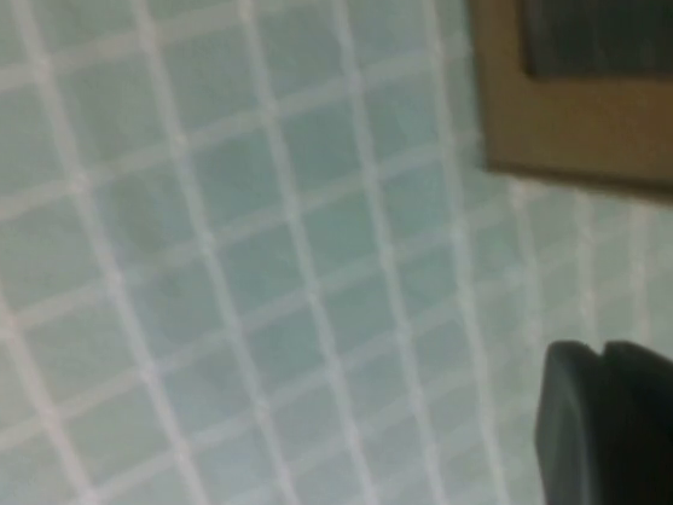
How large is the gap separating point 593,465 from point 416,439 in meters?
0.345

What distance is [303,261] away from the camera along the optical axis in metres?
0.338

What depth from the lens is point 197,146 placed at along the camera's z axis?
0.984ft

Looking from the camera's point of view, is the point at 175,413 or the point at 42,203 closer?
the point at 42,203

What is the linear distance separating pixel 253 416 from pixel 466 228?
0.145m

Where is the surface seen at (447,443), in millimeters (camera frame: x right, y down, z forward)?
(64, 110, 421)

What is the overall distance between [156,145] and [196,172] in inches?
0.78

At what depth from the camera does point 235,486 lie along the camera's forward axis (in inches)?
13.86

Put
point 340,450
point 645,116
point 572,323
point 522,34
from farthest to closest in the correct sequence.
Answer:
point 572,323
point 340,450
point 522,34
point 645,116

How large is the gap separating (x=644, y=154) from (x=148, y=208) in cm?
18.9

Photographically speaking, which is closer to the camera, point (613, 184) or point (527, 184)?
point (613, 184)

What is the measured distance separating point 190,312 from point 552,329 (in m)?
0.228

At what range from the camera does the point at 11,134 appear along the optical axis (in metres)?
0.265

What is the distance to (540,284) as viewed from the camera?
0.421 meters

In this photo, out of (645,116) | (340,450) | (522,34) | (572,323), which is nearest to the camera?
(645,116)

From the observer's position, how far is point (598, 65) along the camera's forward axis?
27.5 cm

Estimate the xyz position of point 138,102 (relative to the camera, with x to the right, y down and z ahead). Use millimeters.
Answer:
(-77, -59, 284)

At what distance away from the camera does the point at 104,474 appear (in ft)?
1.031

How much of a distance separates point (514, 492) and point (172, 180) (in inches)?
12.00

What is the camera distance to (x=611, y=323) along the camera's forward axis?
0.463 metres

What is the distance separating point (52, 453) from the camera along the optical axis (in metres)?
0.300

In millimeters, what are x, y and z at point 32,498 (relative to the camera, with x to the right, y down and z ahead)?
(-126, 102, 300)
